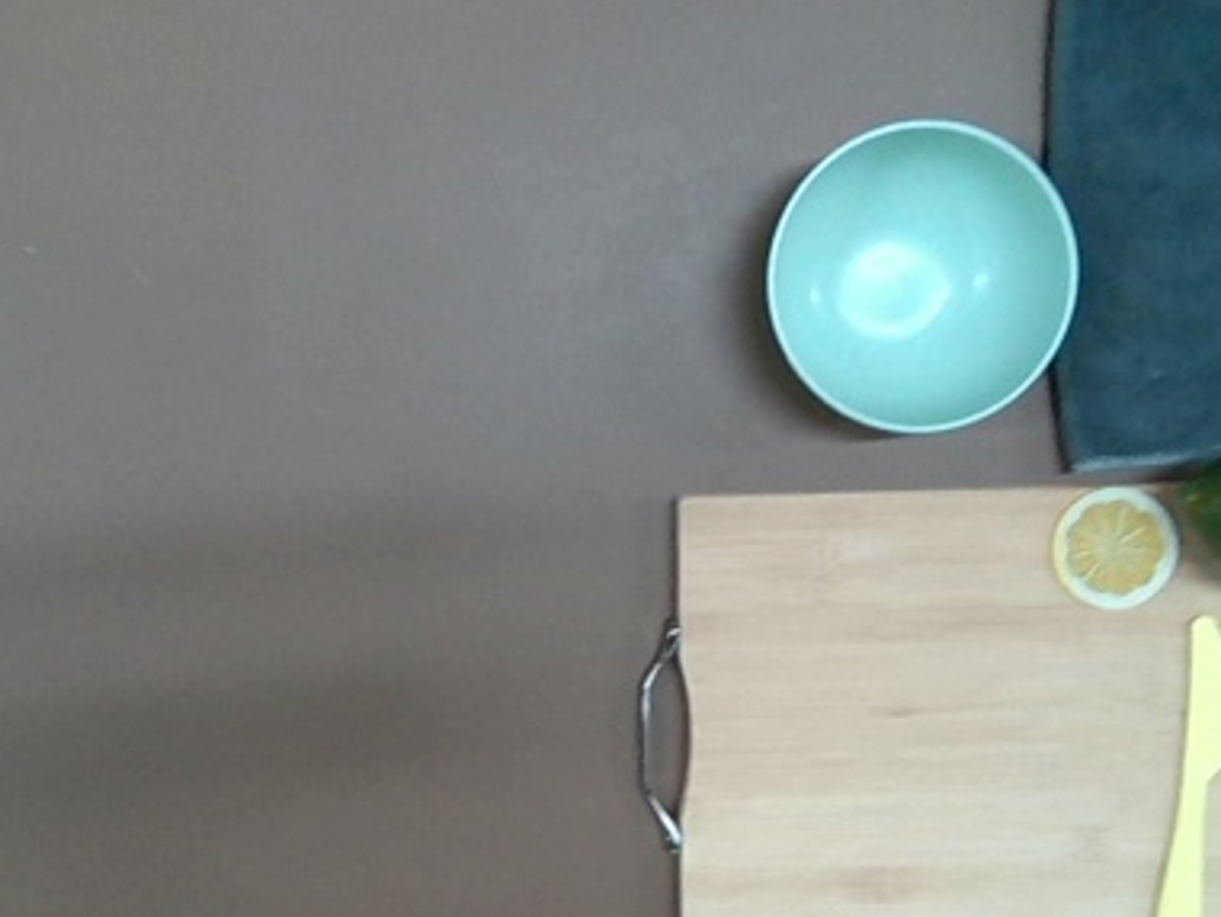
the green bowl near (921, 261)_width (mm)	134
